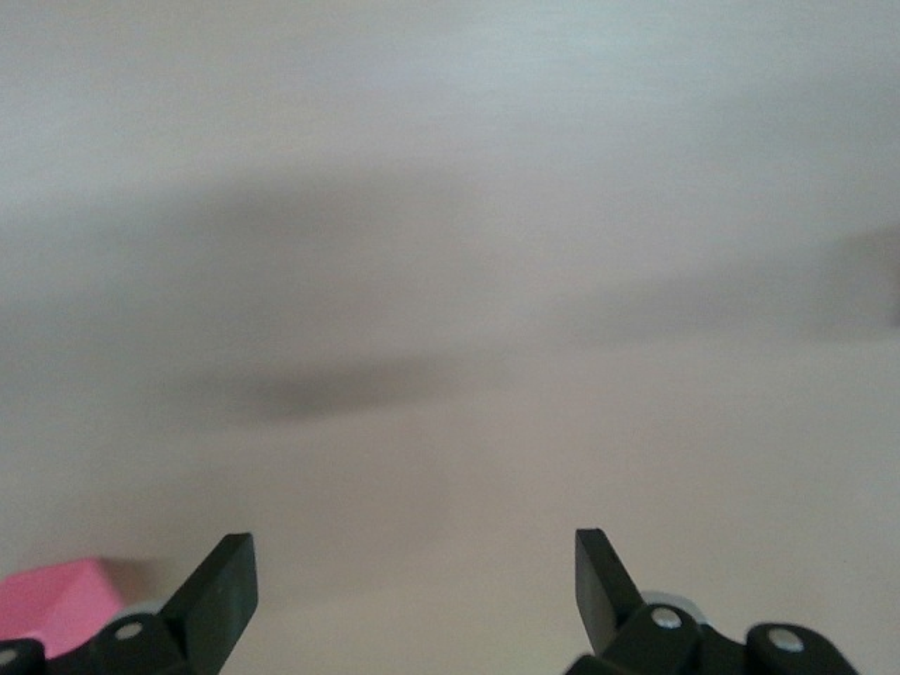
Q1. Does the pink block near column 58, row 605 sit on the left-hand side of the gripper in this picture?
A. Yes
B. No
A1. A

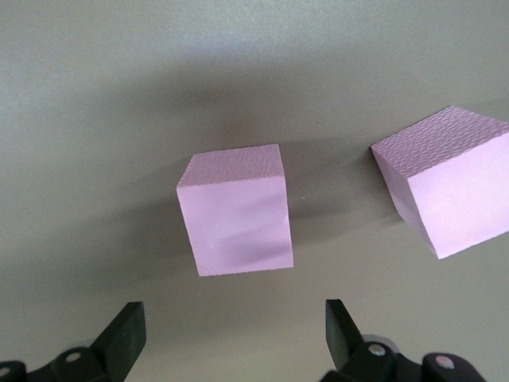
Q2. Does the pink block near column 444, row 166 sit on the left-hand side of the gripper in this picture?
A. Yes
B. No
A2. B

